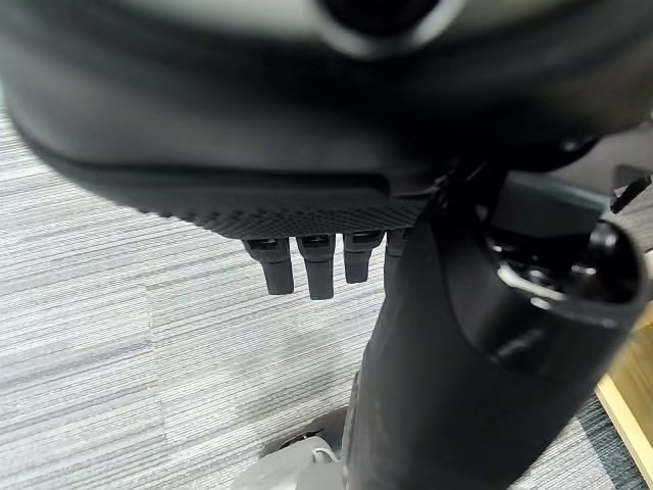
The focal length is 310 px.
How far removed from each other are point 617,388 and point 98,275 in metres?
0.892

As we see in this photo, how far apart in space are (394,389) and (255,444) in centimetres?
51.8

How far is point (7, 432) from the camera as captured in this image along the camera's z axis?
1.497 ft

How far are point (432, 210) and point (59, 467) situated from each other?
0.671 metres

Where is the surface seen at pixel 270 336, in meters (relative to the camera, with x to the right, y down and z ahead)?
(-0.125, 0.141, 0.547)

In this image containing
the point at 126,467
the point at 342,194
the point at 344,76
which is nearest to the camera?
the point at 344,76

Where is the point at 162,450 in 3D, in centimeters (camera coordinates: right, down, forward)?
(-27.7, 30.0, 47.8)

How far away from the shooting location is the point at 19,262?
21.09 inches

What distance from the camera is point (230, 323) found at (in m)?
0.546

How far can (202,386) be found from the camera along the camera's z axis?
51.1 cm

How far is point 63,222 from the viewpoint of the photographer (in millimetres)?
566

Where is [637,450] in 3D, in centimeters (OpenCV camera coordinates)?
(46.3, 30.3, 47.3)

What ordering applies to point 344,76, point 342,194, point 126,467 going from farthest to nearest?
point 126,467 → point 342,194 → point 344,76

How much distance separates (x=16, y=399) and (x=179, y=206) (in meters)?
0.662

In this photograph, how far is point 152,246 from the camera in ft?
1.873

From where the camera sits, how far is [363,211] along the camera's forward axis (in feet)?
0.253

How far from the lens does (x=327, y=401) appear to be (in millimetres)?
527

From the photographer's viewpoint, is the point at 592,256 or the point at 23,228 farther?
the point at 23,228

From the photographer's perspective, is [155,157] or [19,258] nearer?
[155,157]

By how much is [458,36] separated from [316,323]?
1.789ft

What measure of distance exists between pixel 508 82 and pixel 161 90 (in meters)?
0.053

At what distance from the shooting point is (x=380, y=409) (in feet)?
0.278

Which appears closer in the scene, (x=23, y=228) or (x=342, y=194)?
(x=342, y=194)
